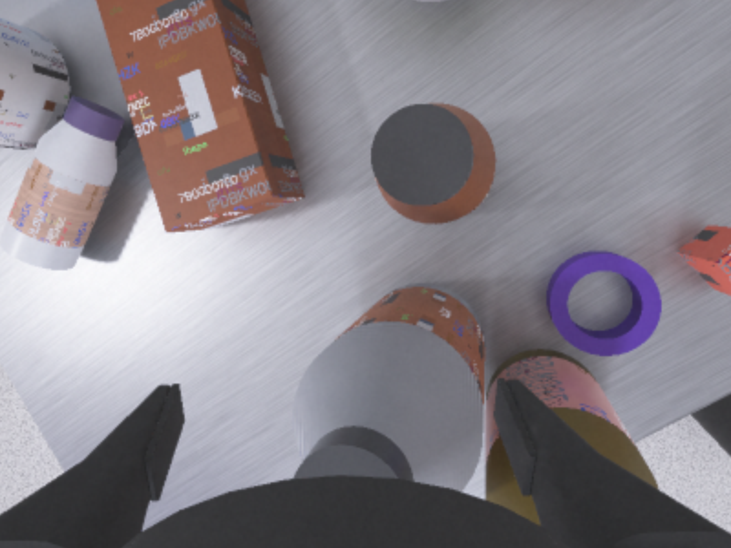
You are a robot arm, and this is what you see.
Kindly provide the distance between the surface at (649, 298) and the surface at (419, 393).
~6.0 inches
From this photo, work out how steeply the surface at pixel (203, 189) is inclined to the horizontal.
~0 degrees
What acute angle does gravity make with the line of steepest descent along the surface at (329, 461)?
~90 degrees
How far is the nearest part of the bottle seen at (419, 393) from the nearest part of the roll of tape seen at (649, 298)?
~1.3 inches
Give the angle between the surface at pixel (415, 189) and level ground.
~0 degrees
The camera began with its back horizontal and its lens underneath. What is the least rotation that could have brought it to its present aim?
~13 degrees
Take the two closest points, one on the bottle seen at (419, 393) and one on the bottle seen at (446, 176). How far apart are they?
~1.4 inches
